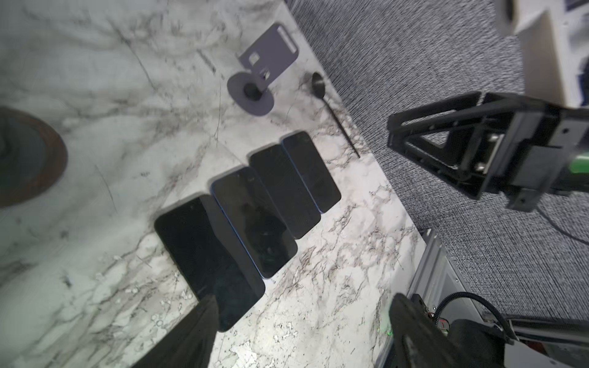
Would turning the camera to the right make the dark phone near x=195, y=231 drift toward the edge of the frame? yes
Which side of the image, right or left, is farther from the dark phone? right
